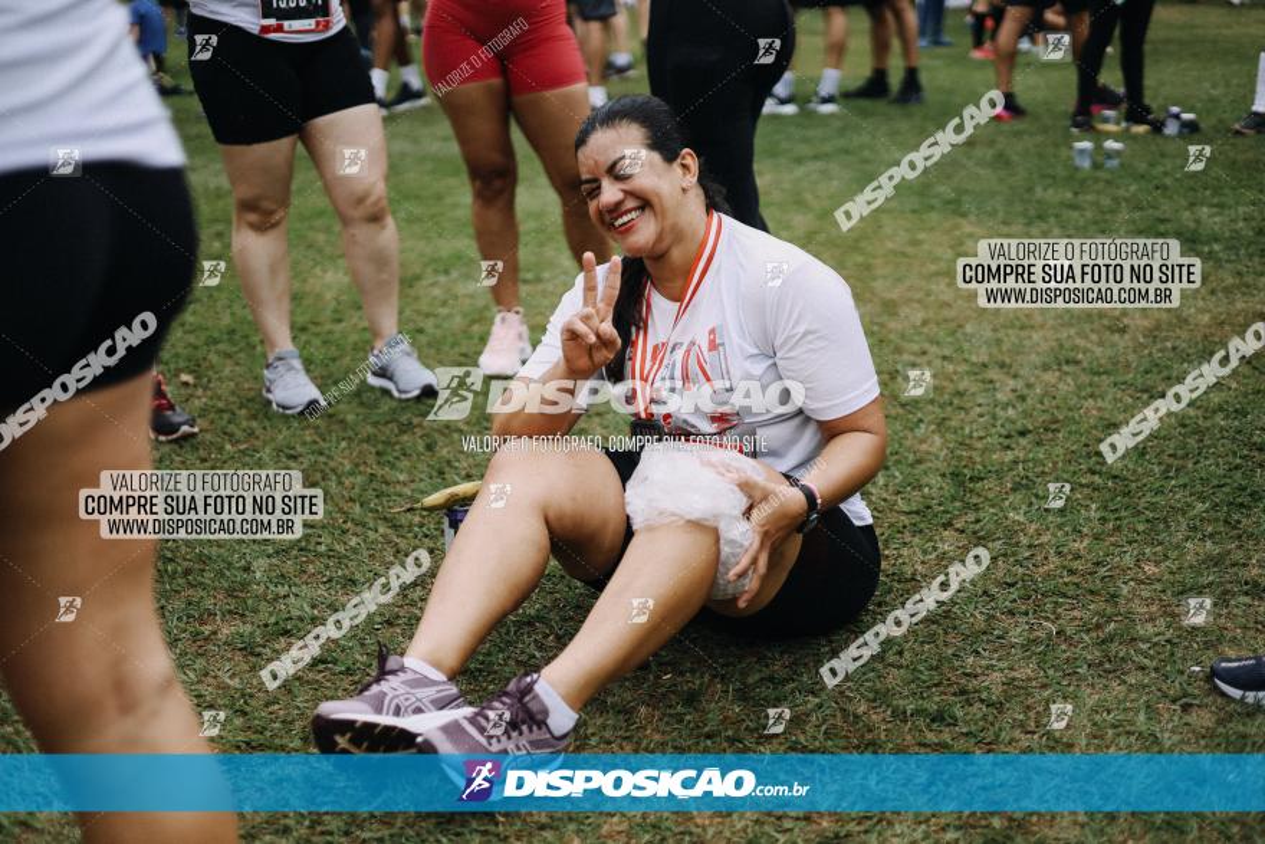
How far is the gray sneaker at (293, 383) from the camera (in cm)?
338.5
